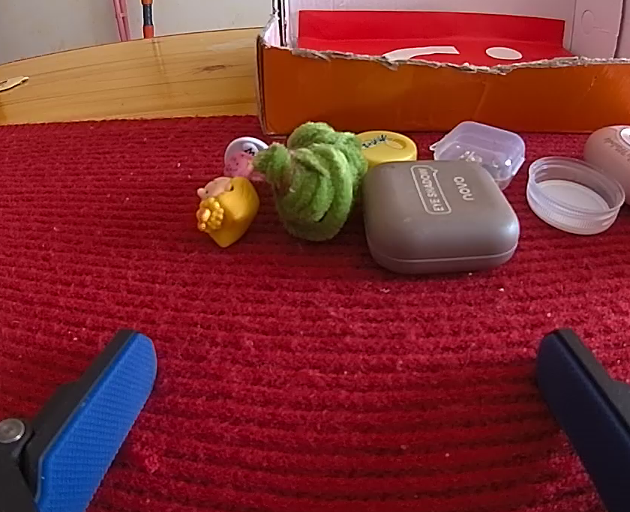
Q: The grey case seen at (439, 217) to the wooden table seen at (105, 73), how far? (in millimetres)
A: about 371 mm
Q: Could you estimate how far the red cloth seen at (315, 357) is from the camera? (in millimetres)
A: about 117 mm
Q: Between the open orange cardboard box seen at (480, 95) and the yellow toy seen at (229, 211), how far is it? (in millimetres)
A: about 126 mm
